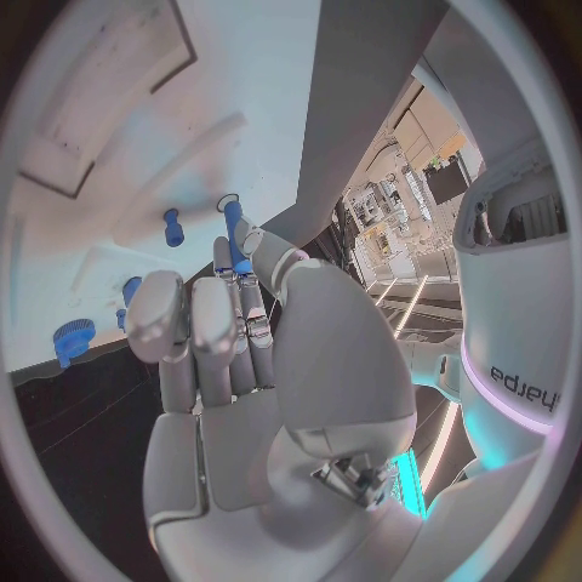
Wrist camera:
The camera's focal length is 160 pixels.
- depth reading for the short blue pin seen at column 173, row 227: 9.3 centimetres
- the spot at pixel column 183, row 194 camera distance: 9.4 centimetres
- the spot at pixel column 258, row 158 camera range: 11.4 centimetres
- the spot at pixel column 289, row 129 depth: 10.3 centimetres
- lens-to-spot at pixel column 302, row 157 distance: 14.5 centimetres
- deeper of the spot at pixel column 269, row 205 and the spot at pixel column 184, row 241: the spot at pixel column 269, row 205
